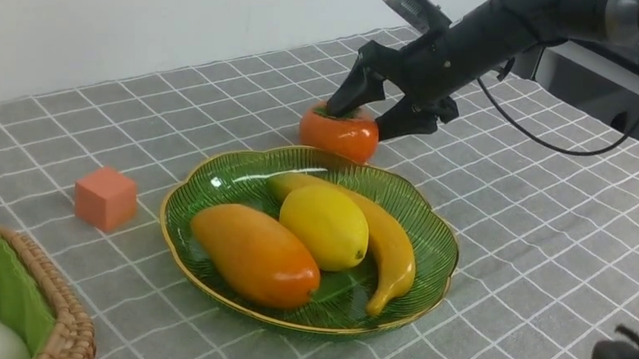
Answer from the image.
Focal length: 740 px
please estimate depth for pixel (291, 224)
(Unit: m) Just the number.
0.633

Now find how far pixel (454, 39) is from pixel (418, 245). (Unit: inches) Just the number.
7.7

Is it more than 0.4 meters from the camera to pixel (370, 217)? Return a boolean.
True

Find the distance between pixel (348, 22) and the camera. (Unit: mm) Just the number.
1179

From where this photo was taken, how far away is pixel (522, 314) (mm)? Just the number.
674

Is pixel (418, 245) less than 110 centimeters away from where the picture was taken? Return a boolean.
True

